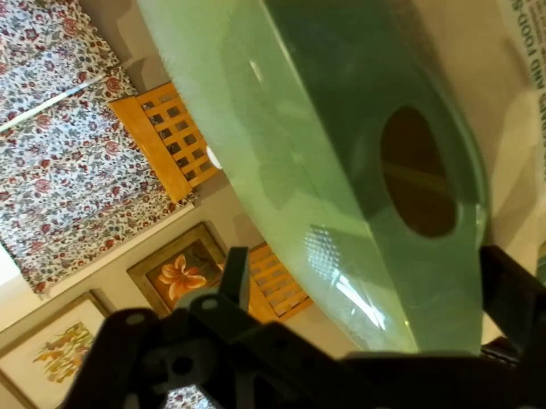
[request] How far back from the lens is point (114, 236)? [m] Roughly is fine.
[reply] Around 1.7 metres
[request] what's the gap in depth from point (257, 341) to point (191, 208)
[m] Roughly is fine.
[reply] Around 1.7 metres
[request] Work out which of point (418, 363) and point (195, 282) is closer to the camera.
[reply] Point (418, 363)
